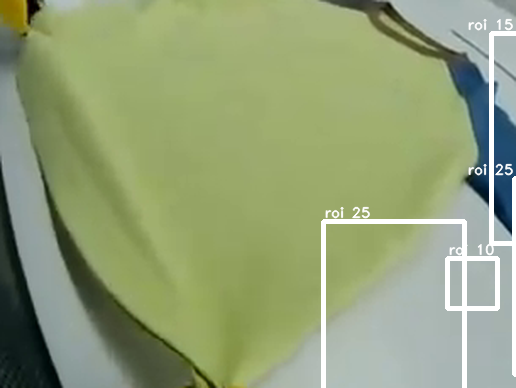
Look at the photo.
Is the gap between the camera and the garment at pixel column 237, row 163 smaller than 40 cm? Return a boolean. True
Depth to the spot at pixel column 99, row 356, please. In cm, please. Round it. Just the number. 13
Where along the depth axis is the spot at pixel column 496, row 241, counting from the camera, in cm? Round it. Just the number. 19
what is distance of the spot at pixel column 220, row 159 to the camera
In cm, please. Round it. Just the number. 20
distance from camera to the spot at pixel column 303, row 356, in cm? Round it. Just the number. 14
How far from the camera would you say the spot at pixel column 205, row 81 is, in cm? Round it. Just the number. 25
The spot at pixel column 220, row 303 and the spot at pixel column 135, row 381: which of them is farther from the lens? spot at pixel column 220, row 303
